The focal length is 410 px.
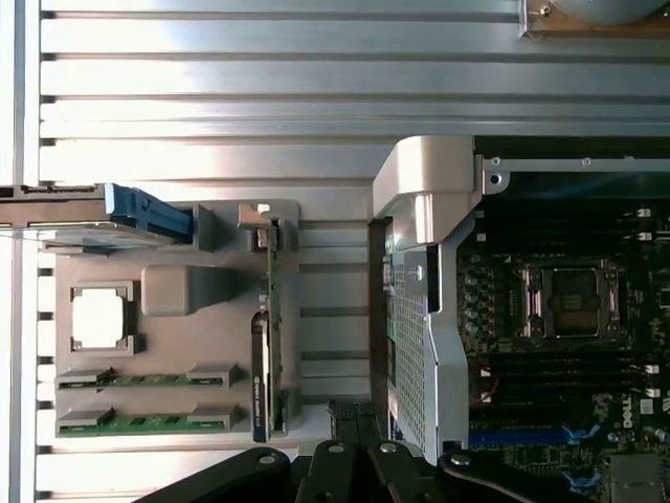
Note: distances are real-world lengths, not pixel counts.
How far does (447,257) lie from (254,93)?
258 mm

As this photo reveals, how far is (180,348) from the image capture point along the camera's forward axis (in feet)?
1.20

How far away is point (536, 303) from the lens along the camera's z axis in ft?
1.18

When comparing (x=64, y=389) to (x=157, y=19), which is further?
(x=157, y=19)

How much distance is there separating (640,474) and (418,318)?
28.5cm

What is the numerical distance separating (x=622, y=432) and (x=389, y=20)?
0.43 m

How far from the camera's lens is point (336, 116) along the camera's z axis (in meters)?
0.39

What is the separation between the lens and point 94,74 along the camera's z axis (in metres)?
0.38

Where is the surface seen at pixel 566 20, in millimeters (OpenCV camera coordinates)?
(222, -225, 389)

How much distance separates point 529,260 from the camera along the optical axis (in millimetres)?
365

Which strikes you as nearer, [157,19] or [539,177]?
[539,177]

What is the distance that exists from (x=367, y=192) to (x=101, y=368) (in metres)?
0.29

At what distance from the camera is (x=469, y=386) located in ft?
1.18

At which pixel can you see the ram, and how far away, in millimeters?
[147, 381], 348 millimeters

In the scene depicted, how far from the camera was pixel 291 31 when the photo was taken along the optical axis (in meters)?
0.39

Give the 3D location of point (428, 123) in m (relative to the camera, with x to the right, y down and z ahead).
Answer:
(0.089, -0.126, 0.389)

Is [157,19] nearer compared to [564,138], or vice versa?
[564,138]

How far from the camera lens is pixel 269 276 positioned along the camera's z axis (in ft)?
0.96
